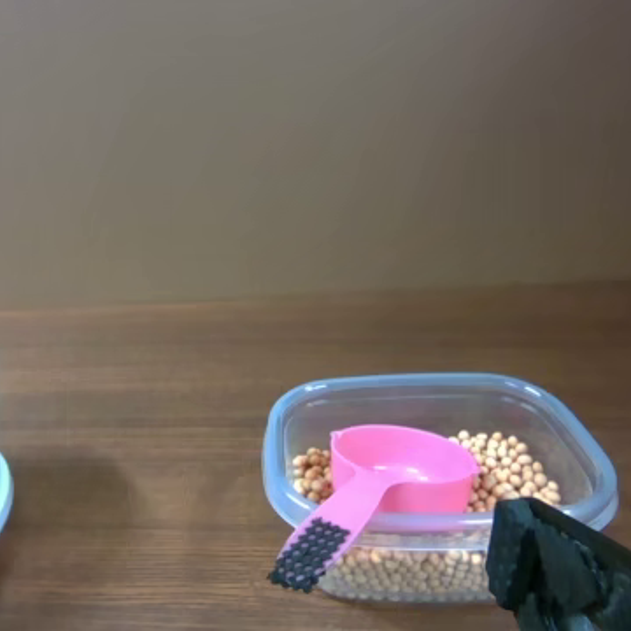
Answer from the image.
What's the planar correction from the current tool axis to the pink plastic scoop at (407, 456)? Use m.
0.098 m to the right, then 0.136 m down
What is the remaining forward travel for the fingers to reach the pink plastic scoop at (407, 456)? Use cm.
18.9 cm
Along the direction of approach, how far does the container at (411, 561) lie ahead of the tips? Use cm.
11.6 cm
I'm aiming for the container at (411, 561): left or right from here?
right
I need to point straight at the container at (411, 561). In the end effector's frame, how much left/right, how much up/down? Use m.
0.080 m to the right, then 0.137 m down
